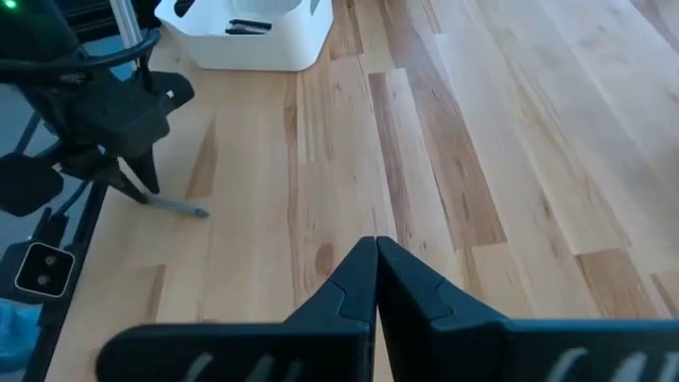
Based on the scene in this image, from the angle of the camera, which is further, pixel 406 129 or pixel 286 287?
pixel 406 129

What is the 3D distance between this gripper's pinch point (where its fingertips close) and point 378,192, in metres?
0.22

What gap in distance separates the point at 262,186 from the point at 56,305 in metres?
0.22

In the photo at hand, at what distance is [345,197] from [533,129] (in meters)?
0.19

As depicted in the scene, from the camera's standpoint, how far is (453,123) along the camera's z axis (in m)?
0.35

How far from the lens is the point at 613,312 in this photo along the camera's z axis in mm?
240

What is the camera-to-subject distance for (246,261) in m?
0.31

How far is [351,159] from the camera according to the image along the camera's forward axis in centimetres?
34.8

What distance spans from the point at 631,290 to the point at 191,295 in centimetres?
34.9

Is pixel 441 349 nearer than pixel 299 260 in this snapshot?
Yes

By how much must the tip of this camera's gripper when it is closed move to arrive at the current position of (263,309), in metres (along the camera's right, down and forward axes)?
(-0.079, 0.080, 0.178)

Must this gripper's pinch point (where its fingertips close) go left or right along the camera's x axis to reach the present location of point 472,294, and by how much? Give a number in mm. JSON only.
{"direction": "right", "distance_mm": 87}

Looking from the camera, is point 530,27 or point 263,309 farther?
point 530,27

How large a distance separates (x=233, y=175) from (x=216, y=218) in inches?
1.97

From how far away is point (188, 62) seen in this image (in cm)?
48.3

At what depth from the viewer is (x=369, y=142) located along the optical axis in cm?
35.5

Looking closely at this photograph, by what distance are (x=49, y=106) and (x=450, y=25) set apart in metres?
0.41

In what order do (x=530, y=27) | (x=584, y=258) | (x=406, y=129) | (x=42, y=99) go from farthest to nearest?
(x=530, y=27) > (x=406, y=129) > (x=584, y=258) > (x=42, y=99)

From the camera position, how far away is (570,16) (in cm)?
39.6

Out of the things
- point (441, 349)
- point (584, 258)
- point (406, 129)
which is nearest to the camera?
point (441, 349)

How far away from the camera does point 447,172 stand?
32.1 cm

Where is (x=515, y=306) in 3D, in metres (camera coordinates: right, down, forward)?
(0.126, 0.085, 0.254)

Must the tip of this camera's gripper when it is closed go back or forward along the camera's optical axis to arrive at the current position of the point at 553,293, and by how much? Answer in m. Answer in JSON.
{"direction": "forward", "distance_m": 0.144}

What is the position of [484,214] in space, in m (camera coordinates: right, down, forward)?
(0.118, 0.020, 0.294)

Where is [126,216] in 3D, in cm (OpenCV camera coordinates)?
(-23.3, 2.7, 36.2)

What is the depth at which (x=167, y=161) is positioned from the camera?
393 millimetres

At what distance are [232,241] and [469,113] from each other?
0.876ft
